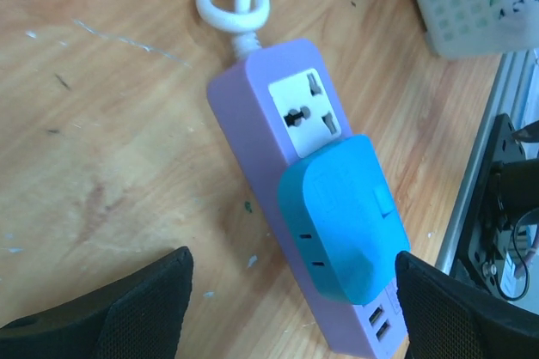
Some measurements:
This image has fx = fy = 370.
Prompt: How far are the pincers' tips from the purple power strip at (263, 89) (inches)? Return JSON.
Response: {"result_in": 2.7}

